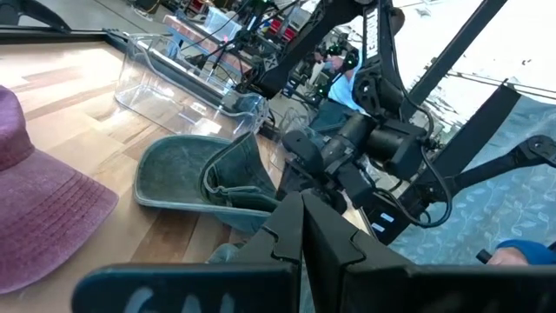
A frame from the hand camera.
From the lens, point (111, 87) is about 464 mm away.
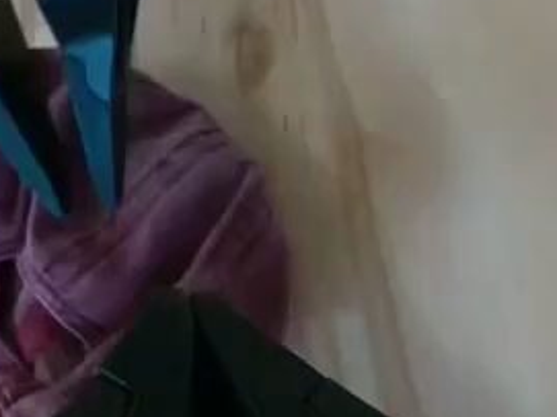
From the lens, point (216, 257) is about 226 mm away.
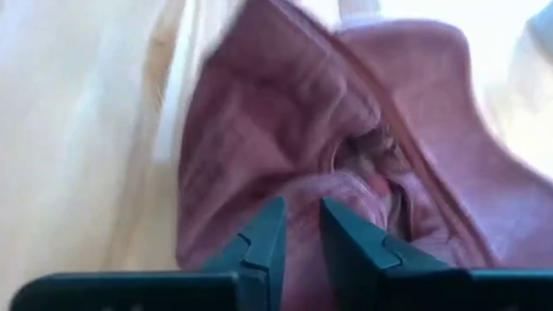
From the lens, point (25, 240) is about 130 mm away.
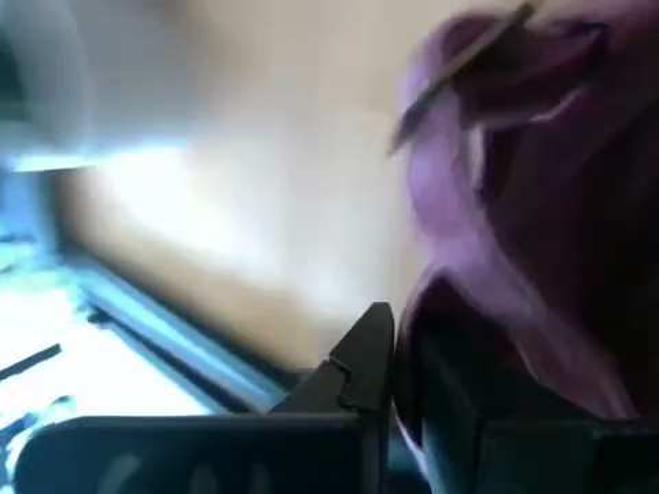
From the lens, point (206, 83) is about 256 mm away.
